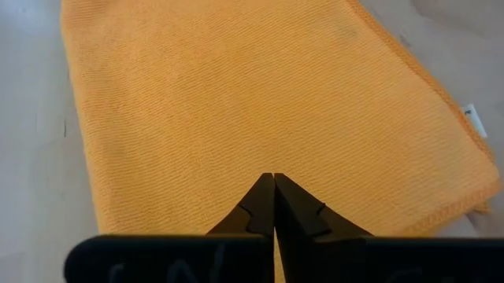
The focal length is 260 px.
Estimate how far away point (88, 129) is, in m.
0.16
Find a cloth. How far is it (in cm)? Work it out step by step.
Location: (260, 94)
Endpoints: (79, 117), (465, 117)
Apparent size = 465 - 79 = 386 px
Actual size ~ 23.4 cm
Depth = focal length * actual size / apparent size = 260 * 23.4 / 386 = 15.8 cm
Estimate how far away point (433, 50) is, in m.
0.16
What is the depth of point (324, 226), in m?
0.06
